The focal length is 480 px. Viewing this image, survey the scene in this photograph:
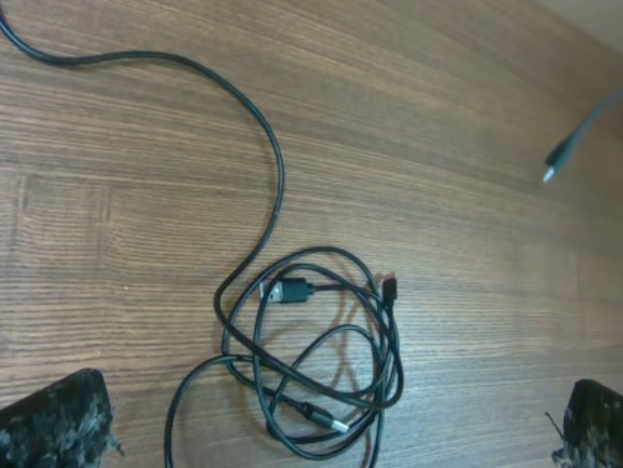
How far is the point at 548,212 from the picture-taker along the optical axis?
1.508 feet

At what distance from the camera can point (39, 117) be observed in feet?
0.793

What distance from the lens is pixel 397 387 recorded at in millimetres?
322

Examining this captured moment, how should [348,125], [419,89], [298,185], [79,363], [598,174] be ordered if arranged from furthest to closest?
[598,174], [419,89], [348,125], [298,185], [79,363]

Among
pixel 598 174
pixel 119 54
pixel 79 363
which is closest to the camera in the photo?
pixel 79 363

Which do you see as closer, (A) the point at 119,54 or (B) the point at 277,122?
(A) the point at 119,54

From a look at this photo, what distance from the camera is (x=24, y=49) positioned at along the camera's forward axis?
9.57 inches

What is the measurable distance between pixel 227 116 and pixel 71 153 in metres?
0.090

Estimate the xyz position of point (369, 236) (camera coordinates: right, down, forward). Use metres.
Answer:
(0.041, 0.002, 0.335)

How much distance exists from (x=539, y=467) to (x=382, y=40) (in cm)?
37.2

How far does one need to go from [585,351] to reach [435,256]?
0.700ft

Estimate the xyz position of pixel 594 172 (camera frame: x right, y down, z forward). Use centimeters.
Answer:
(32.3, -7.0, 52.4)

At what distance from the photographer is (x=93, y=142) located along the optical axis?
0.830 feet

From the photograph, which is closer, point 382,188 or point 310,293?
point 310,293

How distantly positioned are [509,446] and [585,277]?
0.668 ft

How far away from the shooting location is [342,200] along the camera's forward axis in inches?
12.93

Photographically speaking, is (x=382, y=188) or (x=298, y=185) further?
(x=382, y=188)

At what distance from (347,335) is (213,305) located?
91mm

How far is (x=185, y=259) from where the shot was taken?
266mm

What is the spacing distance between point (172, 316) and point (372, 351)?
13.4 centimetres

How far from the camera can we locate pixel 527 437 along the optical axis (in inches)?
15.06

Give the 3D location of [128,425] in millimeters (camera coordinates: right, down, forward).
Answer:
(-87, 92, 236)

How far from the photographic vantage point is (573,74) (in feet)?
1.774
